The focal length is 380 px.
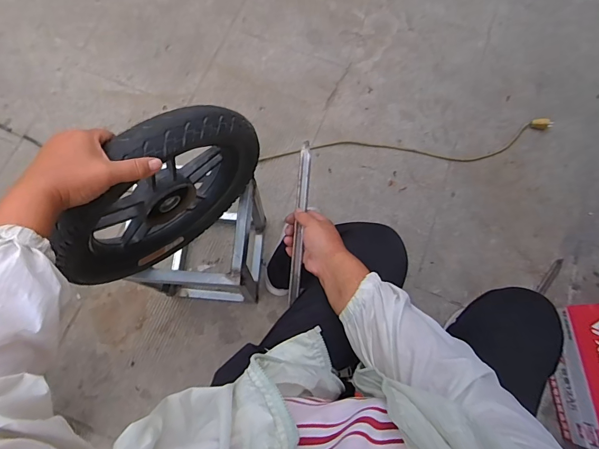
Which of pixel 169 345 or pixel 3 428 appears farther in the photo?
pixel 169 345

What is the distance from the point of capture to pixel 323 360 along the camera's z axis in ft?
1.682

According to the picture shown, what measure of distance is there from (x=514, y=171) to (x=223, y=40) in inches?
39.58

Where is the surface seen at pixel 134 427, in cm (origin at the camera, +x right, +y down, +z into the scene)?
(-12.1, 15.0, 28.0)

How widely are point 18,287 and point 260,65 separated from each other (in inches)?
41.70

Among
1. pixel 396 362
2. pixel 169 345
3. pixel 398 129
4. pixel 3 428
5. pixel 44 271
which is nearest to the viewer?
pixel 3 428

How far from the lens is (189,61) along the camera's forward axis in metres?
1.204

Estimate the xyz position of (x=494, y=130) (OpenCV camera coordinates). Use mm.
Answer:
(613, -297, 1192)

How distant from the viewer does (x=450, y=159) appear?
1135 mm

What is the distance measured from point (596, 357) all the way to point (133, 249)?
39.86 inches

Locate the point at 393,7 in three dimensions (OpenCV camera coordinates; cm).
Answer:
(31.2, -72.1, 126.2)

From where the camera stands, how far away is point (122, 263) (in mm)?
641

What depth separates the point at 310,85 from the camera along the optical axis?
3.943ft

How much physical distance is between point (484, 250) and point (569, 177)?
0.384m

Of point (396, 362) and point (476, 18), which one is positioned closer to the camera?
point (396, 362)

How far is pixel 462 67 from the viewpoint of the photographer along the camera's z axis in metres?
1.210

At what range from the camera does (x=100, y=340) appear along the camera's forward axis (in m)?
0.963

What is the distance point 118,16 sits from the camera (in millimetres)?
1242

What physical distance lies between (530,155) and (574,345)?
0.567m

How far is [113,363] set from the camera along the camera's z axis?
947mm

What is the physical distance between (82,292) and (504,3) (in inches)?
63.60

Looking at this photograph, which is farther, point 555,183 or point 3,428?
point 555,183

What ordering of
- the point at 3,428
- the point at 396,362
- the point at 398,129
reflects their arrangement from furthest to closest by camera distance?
the point at 398,129
the point at 396,362
the point at 3,428
